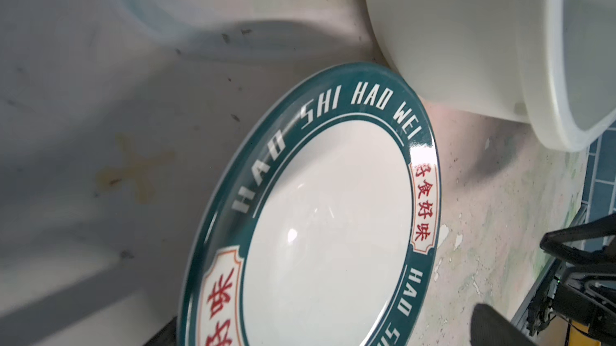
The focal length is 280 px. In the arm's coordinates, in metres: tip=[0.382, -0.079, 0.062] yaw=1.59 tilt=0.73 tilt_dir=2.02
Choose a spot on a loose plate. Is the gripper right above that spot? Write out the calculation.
Loose plate: pixel (326, 243)
Spot straight below the gripper: (276, 266)
Offset right in the image ≈ 0.030 m
Offset up in the image ≈ -0.002 m
Image right, in the arm's axes = (cos(yaw), sin(yaw)) = (cos(1.59), sin(1.59)) = (-0.019, 1.000)
Image up, in the arm's axes = (-sin(yaw), cos(yaw)) = (-1.000, -0.019)
Move = offset right × image right + offset up × image up = 0.030 × (-0.019, 1.000) + (-0.002) × (-1.000, -0.019) = (0.001, 0.030) m
Target = tip + move = (0.382, -0.079) + (0.001, 0.030) = (0.383, -0.049) m
Length of the move = √(0.001² + 0.030²) = 0.030 m
Lined up (within 0.02 m)? 0.030 ≥ 0.02, so no
